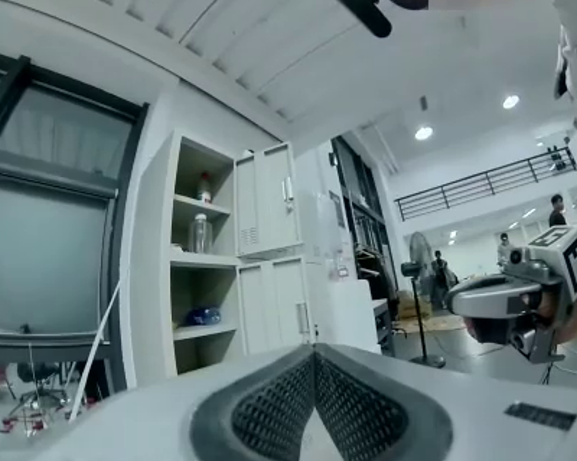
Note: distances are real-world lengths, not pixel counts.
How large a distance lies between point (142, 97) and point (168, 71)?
0.839 feet

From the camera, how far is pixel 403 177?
640.4 centimetres

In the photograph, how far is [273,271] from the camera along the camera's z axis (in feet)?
2.363

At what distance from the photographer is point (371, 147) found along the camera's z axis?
5.559 metres

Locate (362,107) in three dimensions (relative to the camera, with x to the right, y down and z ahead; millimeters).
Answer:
(599, -1036, 1618)

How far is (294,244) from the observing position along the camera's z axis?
0.718 m

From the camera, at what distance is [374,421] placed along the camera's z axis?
57mm

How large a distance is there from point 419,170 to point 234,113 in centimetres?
643.4

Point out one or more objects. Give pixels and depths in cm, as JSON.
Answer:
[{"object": "standing fan", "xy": [413, 270], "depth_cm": 201.5}]

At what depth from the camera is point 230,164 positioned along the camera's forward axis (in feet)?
3.110

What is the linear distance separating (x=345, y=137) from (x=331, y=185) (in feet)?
9.470

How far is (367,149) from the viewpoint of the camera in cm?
538.7

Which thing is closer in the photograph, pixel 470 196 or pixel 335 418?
pixel 335 418

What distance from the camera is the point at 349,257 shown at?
259.2 cm

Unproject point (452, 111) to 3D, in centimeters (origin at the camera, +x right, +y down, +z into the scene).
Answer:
(413.2, -314.7, 434.4)

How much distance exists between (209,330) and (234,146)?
135.4cm

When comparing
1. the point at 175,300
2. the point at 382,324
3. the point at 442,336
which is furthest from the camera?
the point at 442,336

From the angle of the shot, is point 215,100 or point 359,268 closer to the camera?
point 215,100
